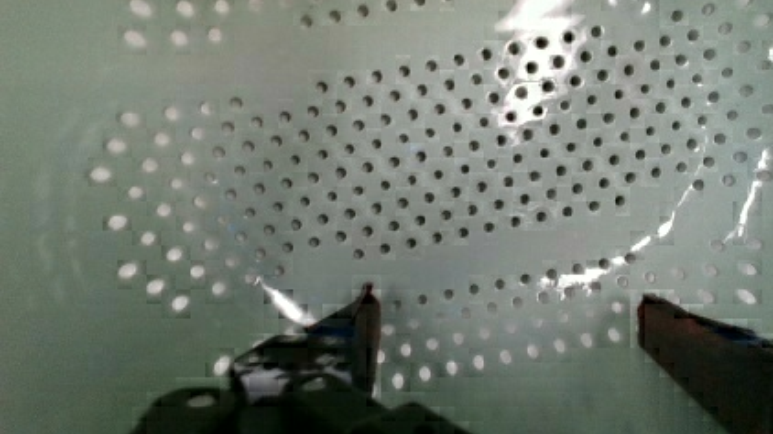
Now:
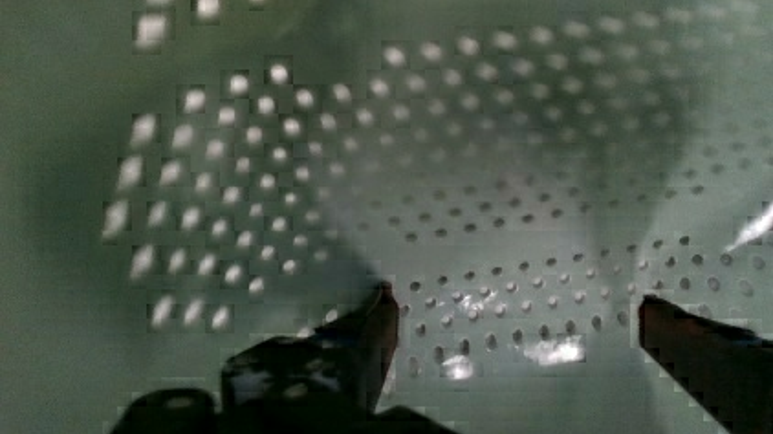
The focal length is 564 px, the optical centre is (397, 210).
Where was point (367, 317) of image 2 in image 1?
on the gripper
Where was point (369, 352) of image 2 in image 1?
on the gripper
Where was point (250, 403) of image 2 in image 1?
on the gripper
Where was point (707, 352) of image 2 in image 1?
on the gripper
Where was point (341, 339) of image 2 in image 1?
on the gripper
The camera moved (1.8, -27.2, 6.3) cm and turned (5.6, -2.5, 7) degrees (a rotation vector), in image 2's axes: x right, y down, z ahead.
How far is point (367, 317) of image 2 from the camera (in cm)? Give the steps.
Match in image 1: it moves with the camera, so can't triangulate
Depth by eye ≈ 13.7 cm
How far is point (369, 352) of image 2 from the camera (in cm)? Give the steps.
Match in image 1: it moves with the camera, so can't triangulate
Depth by eye ≈ 12.9 cm
